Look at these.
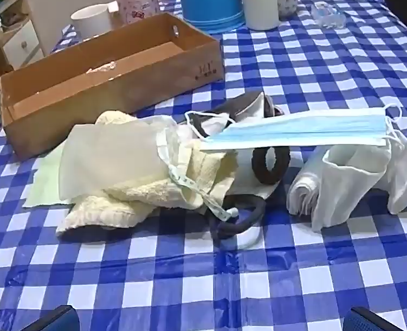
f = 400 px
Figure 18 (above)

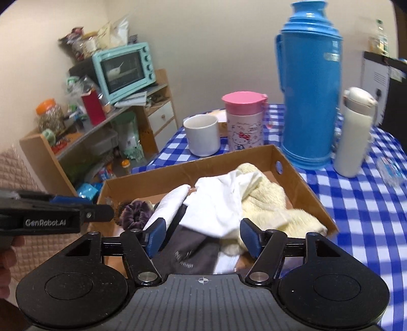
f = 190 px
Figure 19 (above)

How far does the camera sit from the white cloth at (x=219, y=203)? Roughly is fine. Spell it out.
Two hundred sixty millimetres

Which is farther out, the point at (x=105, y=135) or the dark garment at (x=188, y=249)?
The point at (x=105, y=135)

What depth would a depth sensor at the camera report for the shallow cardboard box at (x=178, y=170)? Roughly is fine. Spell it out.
Three hundred forty-seven millimetres

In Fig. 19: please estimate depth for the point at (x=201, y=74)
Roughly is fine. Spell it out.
One thousand forty-three millimetres

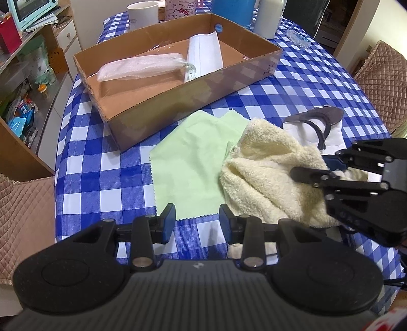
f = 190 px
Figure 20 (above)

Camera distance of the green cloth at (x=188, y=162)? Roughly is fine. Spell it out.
Two hundred thirty-two millimetres

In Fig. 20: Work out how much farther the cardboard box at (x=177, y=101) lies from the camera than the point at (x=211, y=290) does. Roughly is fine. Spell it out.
One hundred eighty-four millimetres

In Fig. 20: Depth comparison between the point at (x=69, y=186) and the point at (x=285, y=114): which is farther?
The point at (x=285, y=114)

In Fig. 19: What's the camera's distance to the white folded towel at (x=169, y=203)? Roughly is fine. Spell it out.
Two hundred sixty-six millimetres

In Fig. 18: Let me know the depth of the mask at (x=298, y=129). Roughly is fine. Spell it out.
Three hundred eighty-two millimetres

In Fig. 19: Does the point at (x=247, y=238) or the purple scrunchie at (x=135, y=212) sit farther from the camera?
The purple scrunchie at (x=135, y=212)

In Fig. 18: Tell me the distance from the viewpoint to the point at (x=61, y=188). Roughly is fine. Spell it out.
Four hundred twenty-nine millimetres

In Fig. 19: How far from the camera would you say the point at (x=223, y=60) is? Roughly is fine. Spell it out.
Nine hundred forty-eight millimetres

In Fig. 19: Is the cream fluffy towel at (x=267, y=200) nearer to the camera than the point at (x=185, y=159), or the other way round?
The cream fluffy towel at (x=267, y=200)

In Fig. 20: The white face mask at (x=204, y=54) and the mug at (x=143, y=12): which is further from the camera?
The mug

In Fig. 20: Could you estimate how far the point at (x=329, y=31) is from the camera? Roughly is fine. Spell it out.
Two thousand one hundred forty-nine millimetres

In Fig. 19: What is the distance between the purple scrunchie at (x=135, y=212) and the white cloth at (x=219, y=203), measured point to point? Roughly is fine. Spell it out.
One hundred thirty-three millimetres

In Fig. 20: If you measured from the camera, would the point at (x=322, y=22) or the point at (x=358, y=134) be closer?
The point at (x=358, y=134)

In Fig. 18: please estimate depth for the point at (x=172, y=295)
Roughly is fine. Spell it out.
Three hundred forty-four millimetres

